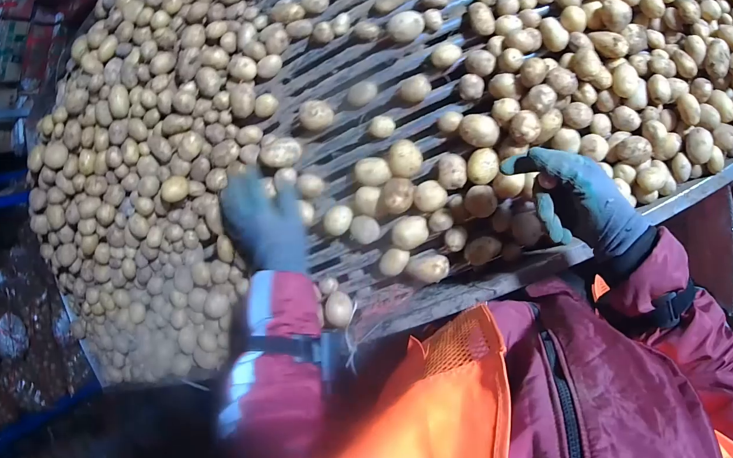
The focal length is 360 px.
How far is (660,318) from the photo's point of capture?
268 mm

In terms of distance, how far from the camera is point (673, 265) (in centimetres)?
25.0

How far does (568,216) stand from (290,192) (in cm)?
37.5

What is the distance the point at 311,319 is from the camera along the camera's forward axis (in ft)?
1.47

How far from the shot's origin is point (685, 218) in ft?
1.50

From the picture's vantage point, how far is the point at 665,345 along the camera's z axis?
0.804ft

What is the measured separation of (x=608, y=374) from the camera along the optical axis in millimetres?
185

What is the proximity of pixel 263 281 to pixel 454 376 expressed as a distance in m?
0.27

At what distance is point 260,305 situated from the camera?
16.48 inches

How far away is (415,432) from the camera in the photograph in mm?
200

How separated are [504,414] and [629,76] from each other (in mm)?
458

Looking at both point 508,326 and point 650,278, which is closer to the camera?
point 650,278

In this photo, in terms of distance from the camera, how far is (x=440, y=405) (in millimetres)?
219

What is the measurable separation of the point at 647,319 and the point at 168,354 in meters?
0.82

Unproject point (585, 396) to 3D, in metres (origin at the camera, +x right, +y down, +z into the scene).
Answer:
(0.132, 0.104, 0.173)

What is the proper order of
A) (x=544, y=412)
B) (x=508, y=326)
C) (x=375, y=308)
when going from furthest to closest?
(x=375, y=308) → (x=508, y=326) → (x=544, y=412)

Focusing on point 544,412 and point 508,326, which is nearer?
point 544,412

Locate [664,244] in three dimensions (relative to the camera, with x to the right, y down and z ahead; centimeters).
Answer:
(29.1, 1.8, 26.1)

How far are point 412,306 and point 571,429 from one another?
1.208 feet

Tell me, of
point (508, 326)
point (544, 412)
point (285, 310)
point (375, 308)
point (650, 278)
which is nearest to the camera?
point (544, 412)

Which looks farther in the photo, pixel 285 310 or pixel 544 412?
pixel 285 310

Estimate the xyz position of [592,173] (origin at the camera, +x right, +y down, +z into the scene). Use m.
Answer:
(0.223, -0.054, 0.302)

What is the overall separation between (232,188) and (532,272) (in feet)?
1.51
